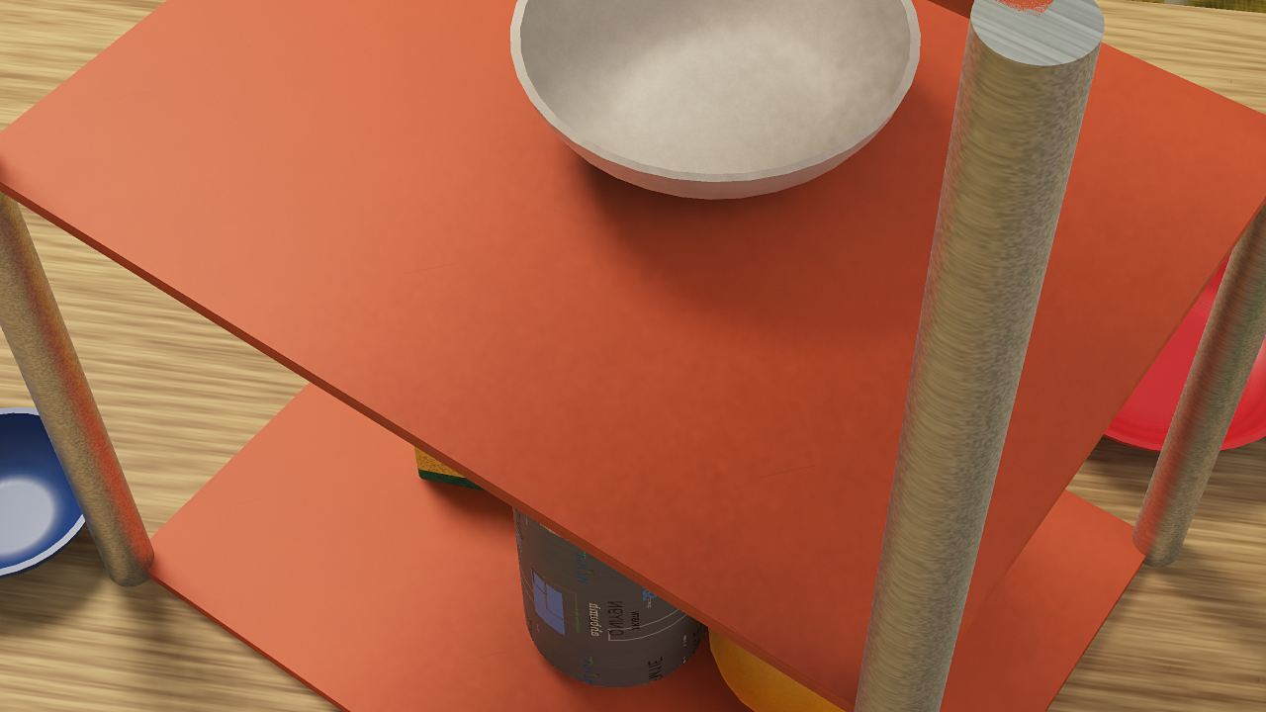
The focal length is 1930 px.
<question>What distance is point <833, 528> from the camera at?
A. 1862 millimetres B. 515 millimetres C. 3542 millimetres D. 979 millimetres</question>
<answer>B.</answer>
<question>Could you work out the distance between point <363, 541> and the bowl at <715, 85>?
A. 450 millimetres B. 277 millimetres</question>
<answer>B.</answer>
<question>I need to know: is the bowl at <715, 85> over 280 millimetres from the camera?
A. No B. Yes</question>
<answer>B.</answer>
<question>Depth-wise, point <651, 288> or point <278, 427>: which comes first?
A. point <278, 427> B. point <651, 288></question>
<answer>B.</answer>
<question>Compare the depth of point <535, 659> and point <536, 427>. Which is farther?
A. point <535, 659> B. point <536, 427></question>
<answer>A.</answer>
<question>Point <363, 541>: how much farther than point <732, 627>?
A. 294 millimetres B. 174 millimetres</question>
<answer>A.</answer>
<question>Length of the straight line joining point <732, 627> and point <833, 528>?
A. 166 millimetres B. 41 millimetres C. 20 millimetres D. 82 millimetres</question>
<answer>B.</answer>
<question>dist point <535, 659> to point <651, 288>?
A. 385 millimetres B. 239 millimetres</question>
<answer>B.</answer>
